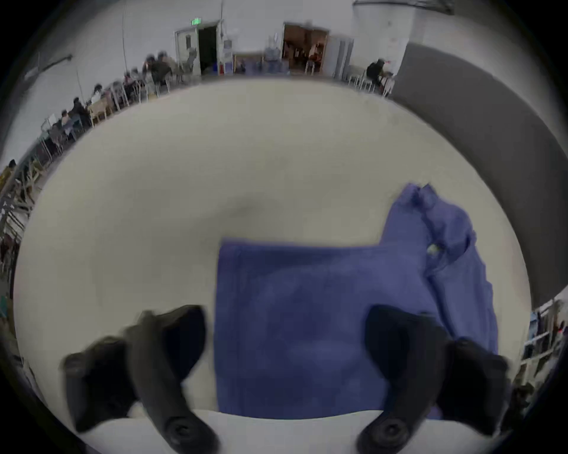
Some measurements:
> Where along the depth axis is the spot at (x=340, y=100), counting from the camera? Roughly is fine. Write numbers in words.
forty-four centimetres
> Which sits further from the lens, the spot at (x=343, y=89) or the spot at (x=372, y=105)?
the spot at (x=343, y=89)
> depth from camera for the spot at (x=192, y=108)
Roughly is fine. Write numbers in words.
thirty-three centimetres
> Judging from the image, how far is the spot at (x=202, y=89) from the spot at (x=386, y=121)? Roughly is fine. Write numbers in words.
seventy centimetres
